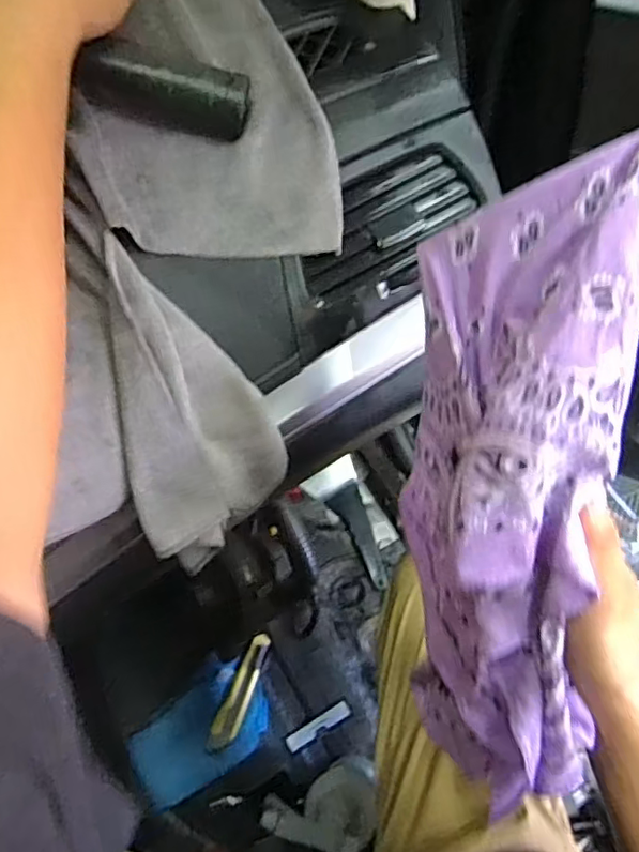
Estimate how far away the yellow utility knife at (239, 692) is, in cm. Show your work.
Opposite edges: (267, 633), (215, 751)
True size across the view ≈ 18.1 cm
Size in the image = √((267 − 215)² + (751 − 633)²) = 129 px
Focal length ≈ 630 px
Depth = focal length × true size ÷ size in the image = 630 × 18.1 ÷ 129 = 88.4 cm
